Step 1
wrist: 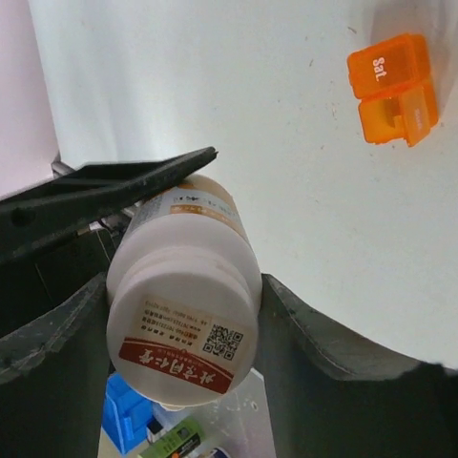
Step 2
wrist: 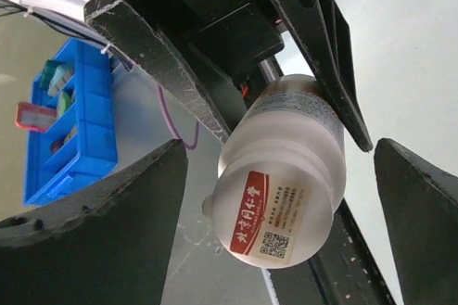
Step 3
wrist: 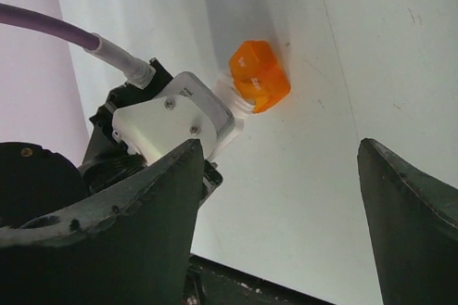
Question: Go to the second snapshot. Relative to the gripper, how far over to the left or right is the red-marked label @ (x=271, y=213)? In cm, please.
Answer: left by 0.3cm

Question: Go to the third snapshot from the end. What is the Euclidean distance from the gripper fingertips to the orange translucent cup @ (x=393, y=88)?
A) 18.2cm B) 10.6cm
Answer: A

